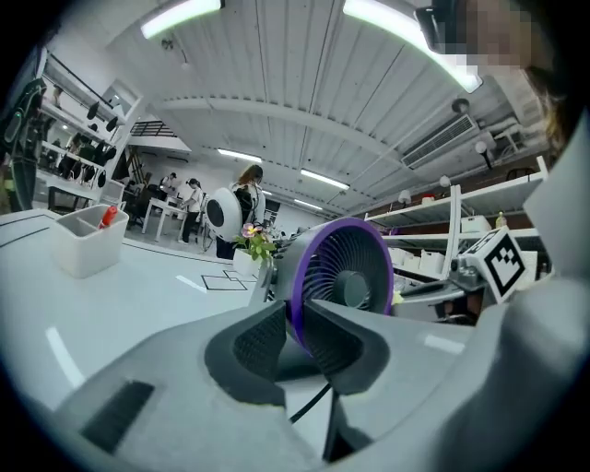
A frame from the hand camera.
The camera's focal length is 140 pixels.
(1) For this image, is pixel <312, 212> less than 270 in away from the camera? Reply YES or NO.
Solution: YES
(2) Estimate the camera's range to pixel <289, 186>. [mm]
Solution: 4719 mm
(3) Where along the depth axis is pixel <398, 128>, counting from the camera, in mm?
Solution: 1503 mm
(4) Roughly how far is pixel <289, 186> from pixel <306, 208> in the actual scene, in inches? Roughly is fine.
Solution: 40 in
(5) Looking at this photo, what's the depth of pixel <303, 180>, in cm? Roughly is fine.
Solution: 436 cm
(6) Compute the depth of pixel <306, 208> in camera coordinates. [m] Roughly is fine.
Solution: 5.07 m
